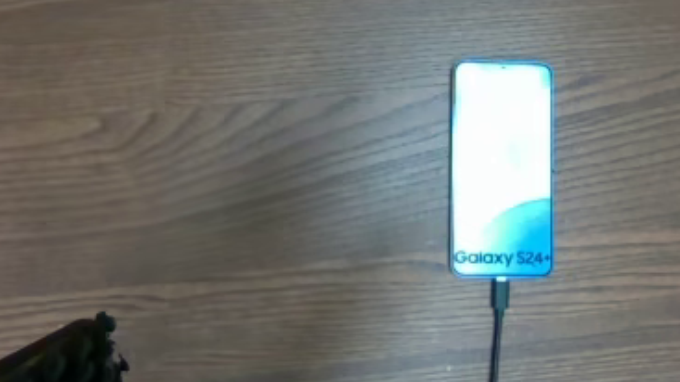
At its longest, the phone near <503, 91> measures roughly 6.2 inches.
The phone near <503, 91> measures 2.9 inches across.
